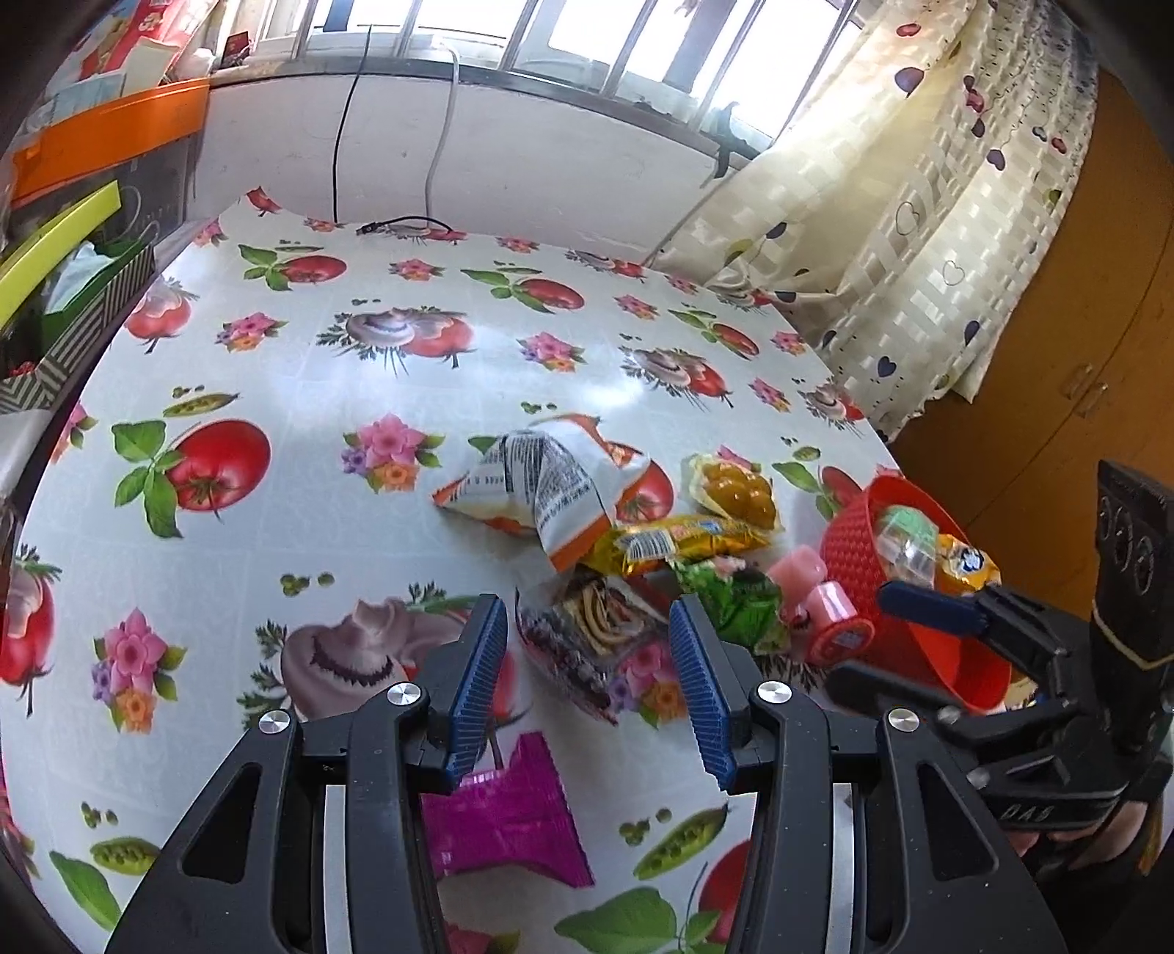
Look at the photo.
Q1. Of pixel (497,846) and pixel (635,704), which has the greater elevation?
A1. Pixel (497,846).

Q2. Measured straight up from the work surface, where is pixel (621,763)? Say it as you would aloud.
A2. Zero centimetres.

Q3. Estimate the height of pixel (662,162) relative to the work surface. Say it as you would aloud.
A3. Sixteen centimetres.

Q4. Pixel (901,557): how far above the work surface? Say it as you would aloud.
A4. Four centimetres.

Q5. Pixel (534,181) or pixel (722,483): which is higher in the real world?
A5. Pixel (534,181).

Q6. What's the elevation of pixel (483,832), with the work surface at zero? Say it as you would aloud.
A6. Three centimetres.

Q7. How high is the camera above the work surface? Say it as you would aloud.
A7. Nineteen centimetres.

